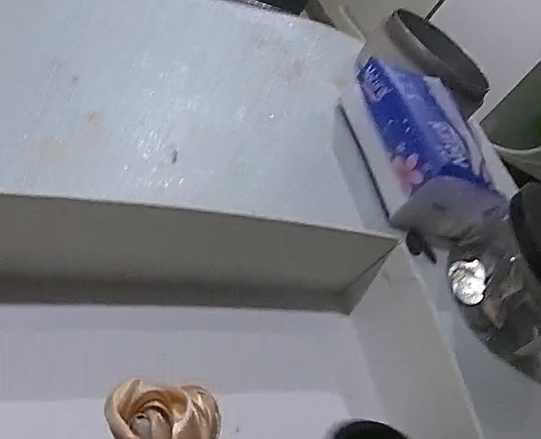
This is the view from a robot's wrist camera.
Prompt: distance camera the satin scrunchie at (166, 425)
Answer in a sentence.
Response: Looking through the camera, the satin scrunchie at (166, 425) is about 141 mm away.

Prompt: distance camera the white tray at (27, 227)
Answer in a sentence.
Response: Looking through the camera, the white tray at (27, 227) is about 203 mm away.

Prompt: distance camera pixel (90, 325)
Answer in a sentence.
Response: Looking through the camera, pixel (90, 325) is about 228 mm away.

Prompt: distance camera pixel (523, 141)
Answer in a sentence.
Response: Looking through the camera, pixel (523, 141) is about 1739 mm away.

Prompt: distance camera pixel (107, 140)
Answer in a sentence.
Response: Looking through the camera, pixel (107, 140) is about 304 mm away.

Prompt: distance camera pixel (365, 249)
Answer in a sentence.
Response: Looking through the camera, pixel (365, 249) is about 289 mm away.

